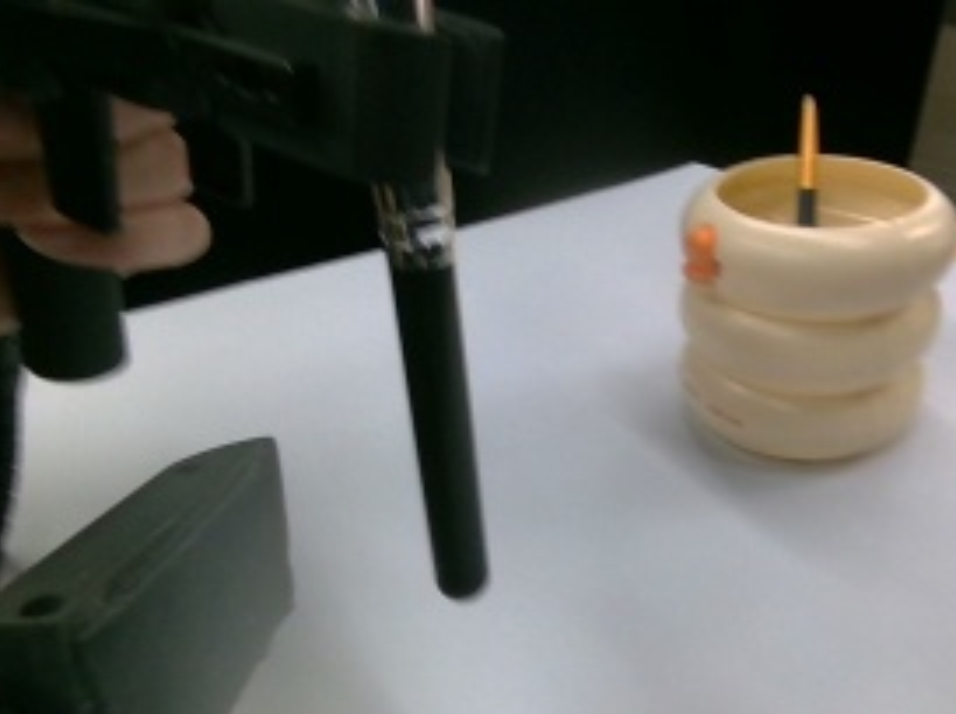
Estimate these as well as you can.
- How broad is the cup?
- Just about 97 millimeters.
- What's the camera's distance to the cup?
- It's roughly 261 millimeters from the lens.
